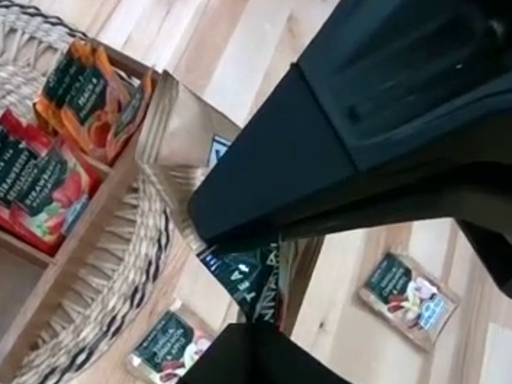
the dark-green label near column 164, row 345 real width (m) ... 0.029
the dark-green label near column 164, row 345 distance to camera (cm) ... 35.2
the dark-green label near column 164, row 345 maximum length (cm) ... 4.3
